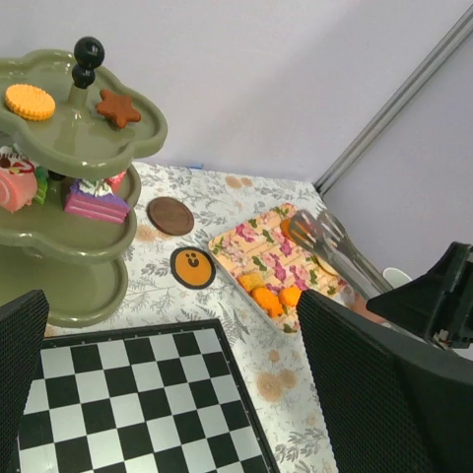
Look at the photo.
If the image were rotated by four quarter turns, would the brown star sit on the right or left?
left

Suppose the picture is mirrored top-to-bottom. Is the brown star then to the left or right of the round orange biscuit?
right

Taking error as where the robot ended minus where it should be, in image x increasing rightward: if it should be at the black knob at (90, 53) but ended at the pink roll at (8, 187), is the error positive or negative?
negative

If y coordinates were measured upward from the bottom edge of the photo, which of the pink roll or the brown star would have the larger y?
the brown star

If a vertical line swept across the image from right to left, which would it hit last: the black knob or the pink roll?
the pink roll

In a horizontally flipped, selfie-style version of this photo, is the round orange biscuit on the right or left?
right

